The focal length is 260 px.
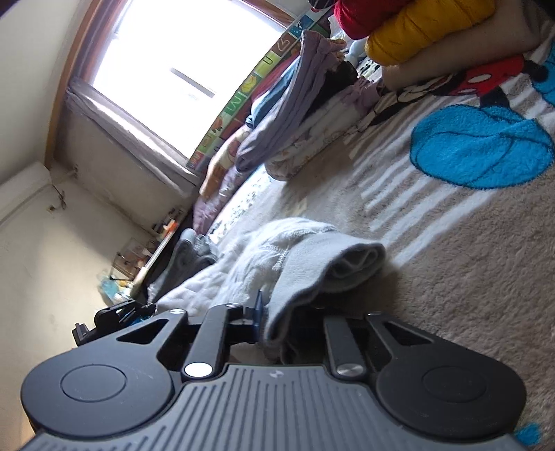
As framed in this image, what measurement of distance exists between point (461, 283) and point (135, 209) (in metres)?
2.507

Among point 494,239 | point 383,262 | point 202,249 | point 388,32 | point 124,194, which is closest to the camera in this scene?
point 494,239

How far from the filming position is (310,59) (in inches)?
12.19

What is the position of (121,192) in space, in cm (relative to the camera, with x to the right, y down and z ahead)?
(-141.6, -38.8, 206.6)

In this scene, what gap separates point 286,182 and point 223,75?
4.939 ft

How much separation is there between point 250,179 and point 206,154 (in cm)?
76.2

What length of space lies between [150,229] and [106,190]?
59.3 centimetres

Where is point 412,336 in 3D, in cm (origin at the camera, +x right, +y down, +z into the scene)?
(4.3, 3.2, 6.8)

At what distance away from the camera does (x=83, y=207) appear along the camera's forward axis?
6.444ft

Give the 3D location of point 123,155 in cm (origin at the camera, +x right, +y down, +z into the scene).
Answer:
(-124.5, -64.3, 179.7)

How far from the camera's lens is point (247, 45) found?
4.612ft

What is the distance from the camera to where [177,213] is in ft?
6.544

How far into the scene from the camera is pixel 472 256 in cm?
9.0

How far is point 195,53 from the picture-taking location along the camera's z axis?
144.8cm

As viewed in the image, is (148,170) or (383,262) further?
(148,170)

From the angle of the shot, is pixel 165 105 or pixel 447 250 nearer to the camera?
pixel 447 250

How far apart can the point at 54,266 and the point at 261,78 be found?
209.5 centimetres

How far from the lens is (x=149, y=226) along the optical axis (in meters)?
2.258

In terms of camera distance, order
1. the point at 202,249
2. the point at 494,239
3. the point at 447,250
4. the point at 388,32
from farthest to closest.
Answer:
1. the point at 202,249
2. the point at 388,32
3. the point at 447,250
4. the point at 494,239

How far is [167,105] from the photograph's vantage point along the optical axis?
1.662 meters

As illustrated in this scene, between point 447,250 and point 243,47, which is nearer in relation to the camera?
point 447,250

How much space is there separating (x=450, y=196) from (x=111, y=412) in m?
0.167

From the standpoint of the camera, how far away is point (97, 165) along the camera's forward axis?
6.240 feet
